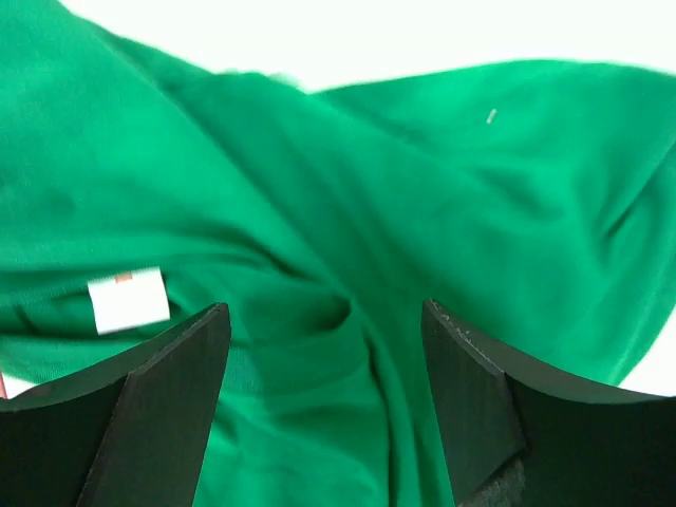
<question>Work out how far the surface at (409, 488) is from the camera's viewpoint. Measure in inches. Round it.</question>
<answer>7 in</answer>
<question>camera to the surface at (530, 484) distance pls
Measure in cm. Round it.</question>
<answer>7 cm</answer>
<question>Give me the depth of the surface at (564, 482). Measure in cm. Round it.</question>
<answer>6 cm</answer>
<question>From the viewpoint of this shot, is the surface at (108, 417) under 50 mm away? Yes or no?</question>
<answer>no</answer>
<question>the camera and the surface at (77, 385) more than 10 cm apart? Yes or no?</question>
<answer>no</answer>
